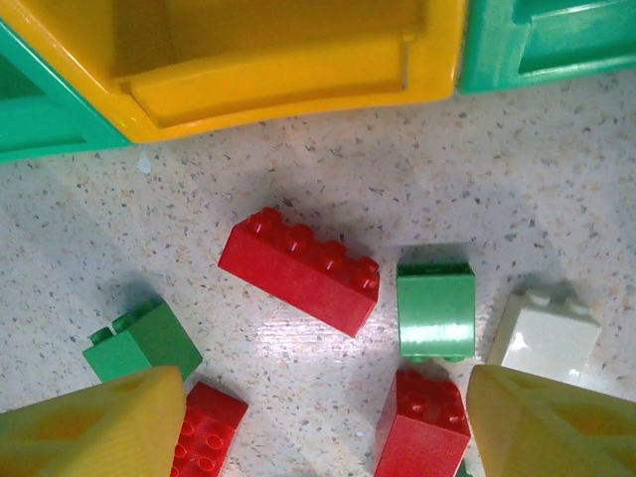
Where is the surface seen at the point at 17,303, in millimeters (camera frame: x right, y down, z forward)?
(-177, 36, 225)

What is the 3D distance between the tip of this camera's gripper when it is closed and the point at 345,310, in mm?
61

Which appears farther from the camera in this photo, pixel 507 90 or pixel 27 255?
pixel 27 255

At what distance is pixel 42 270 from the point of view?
21.5cm

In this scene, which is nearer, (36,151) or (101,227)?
(36,151)

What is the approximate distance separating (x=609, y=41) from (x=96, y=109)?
0.533 feet

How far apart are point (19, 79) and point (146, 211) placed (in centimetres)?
7.2

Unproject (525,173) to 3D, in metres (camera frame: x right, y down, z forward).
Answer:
(0.083, -0.028, 0.156)

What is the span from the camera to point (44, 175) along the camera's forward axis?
19.9 cm

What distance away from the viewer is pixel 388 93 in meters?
0.127

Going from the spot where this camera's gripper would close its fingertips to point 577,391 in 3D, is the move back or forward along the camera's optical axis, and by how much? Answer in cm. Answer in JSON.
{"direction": "back", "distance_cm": 1.8}

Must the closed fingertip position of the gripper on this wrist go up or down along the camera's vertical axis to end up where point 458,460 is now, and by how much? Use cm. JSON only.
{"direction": "down", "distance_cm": 5.7}

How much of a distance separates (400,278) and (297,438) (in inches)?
4.55

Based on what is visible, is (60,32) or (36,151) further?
(36,151)

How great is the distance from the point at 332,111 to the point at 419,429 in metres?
0.138

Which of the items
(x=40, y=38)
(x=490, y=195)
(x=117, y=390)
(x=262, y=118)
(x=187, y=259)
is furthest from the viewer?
(x=187, y=259)

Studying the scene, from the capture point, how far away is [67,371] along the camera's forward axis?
23.2 centimetres

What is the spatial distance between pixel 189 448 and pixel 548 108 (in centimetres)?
21.7

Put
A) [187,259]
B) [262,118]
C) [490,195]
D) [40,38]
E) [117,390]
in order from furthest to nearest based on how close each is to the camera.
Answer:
[187,259] > [490,195] > [262,118] > [40,38] > [117,390]

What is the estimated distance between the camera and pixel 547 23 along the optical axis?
0.104 metres

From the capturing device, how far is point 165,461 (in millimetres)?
83

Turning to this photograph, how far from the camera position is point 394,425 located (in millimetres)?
163

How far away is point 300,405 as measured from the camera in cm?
20.7

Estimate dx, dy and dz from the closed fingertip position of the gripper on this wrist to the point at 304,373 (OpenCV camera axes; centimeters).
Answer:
(-0.9, 3.3, 10.8)

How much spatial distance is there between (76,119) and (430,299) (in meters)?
0.152

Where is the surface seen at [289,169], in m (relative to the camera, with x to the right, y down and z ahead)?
(-0.013, -0.033, 0.174)

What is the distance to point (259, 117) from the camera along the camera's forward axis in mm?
139
